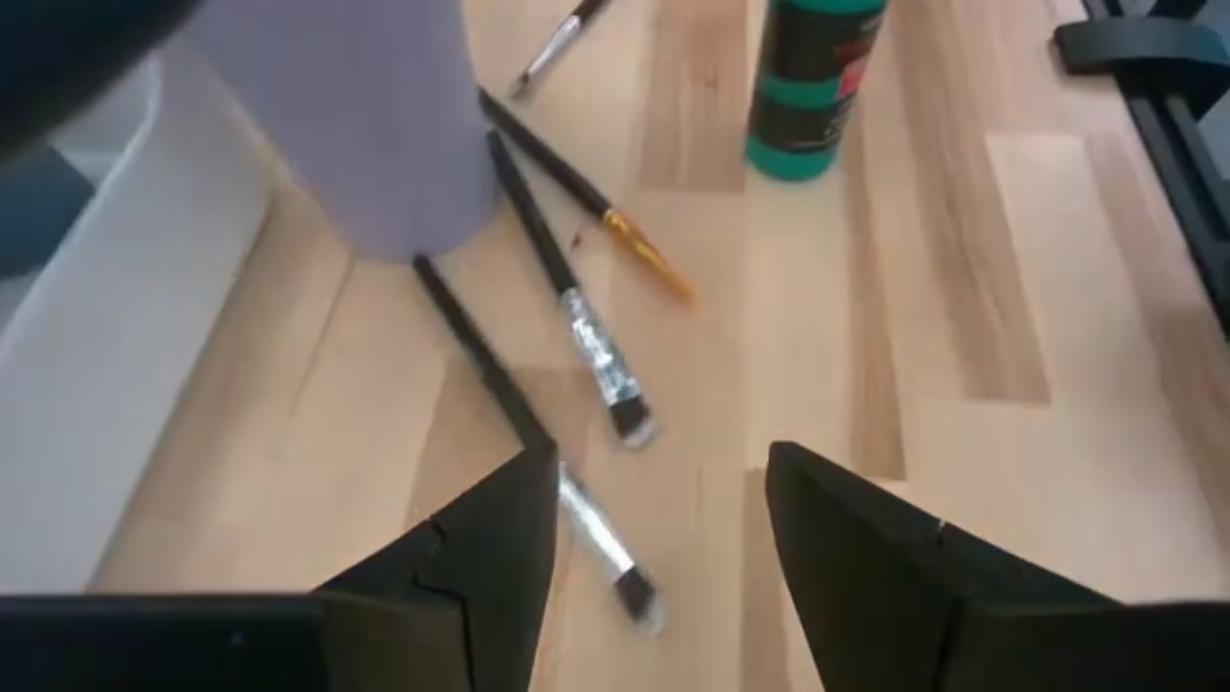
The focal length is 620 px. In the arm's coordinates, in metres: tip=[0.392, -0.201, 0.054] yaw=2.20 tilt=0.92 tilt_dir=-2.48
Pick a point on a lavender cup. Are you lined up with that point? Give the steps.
Lavender cup: at (364, 116)
Spot straight below the gripper: (669, 552)
Error right in the image ≈ -0.074 m
Error up in the image ≈ 0.092 m
Image right, in the arm's axes = (cos(yaw), sin(yaw)) = (cos(2.20), sin(2.20)) = (-0.589, 0.808)
Image up, in the arm's axes = (-sin(yaw), cos(yaw)) = (-0.808, -0.589)
Move = error right * image right + error up * image up = -0.074 * (-0.589, 0.808) + 0.092 * (-0.808, -0.589) = (-0.031, -0.114) m
Goal = tip + move = (0.392, -0.201) + (-0.031, -0.114) = (0.361, -0.315) m
Length of the move = sqrt((-0.031)^2 + (-0.114)^2) = 0.118 m
Lined up (within 0.02 m)? 0.118 >= 0.02, so no
